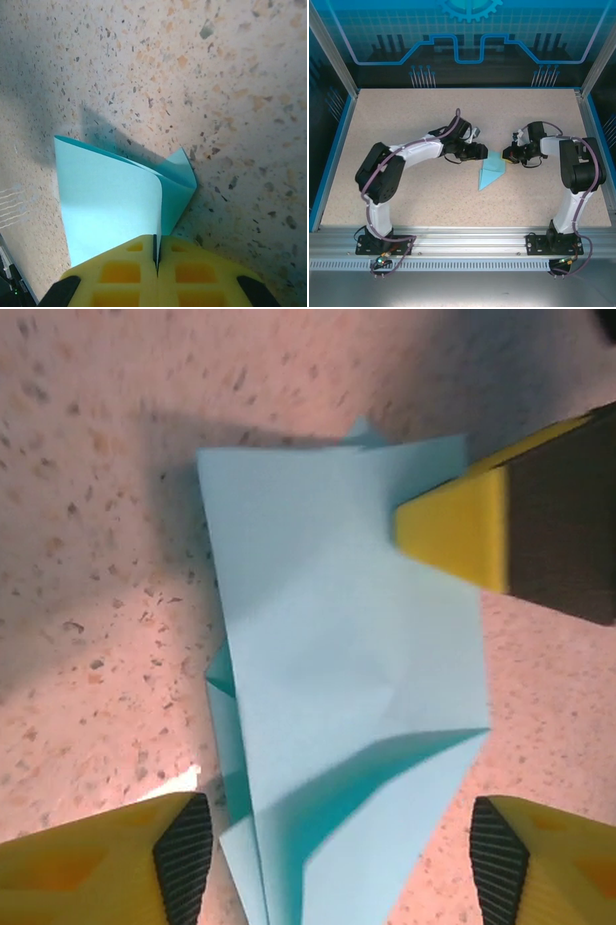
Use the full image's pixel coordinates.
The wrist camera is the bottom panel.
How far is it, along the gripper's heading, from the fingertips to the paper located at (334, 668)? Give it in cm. 7.0 cm.
